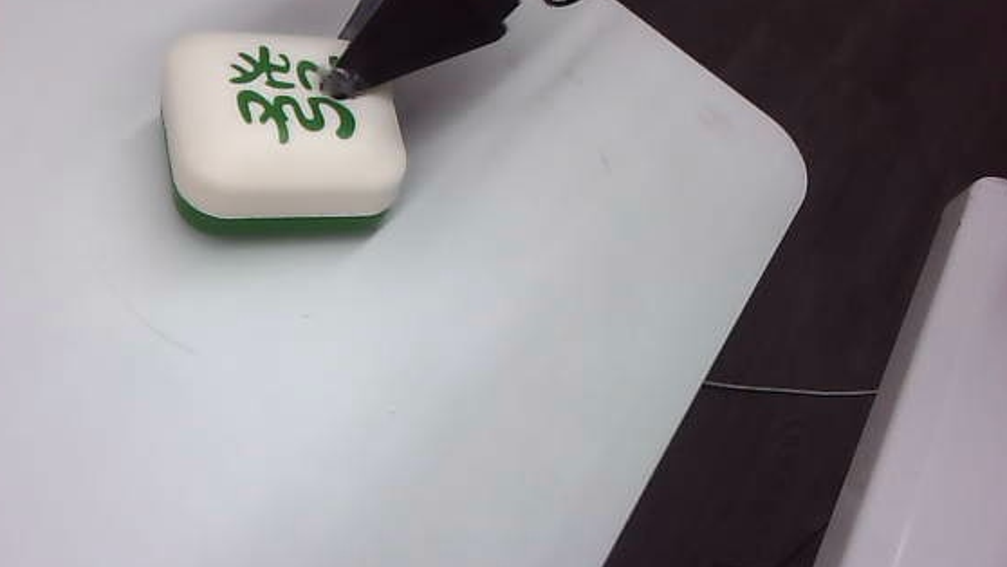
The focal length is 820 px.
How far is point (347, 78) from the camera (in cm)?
37.2
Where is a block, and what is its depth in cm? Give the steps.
Location: (264, 148)
Edges: (167, 135), (398, 123)
Apparent size = sqrt((398 - 167)^2 + (135 - 123)^2) = 231 px
True size: about 10.3 cm
Distance from the camera = focal length * true size / apparent size = 820 * 10.3 / 231 = 36.6 cm
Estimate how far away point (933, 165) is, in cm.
166.4
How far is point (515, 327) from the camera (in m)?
0.415
